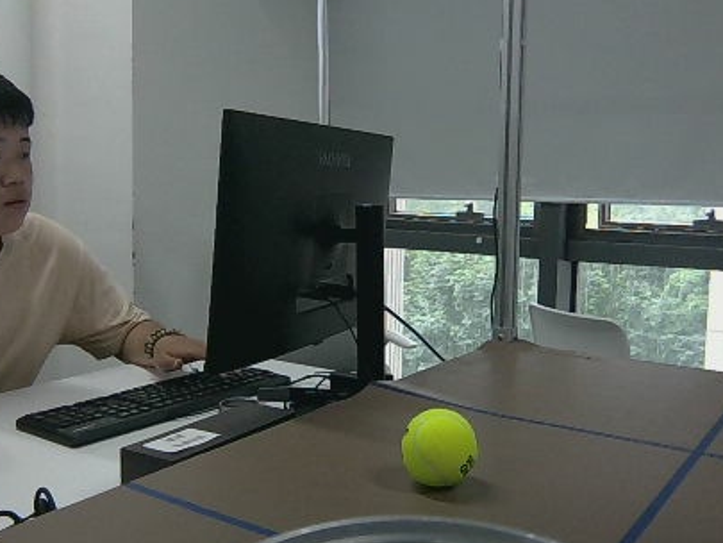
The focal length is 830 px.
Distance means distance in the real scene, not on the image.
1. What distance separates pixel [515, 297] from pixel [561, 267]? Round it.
About 1.4 meters apart.
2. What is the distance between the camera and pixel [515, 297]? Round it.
I'd say 1.3 meters.
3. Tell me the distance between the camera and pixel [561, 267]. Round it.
2.7 meters, roughly.
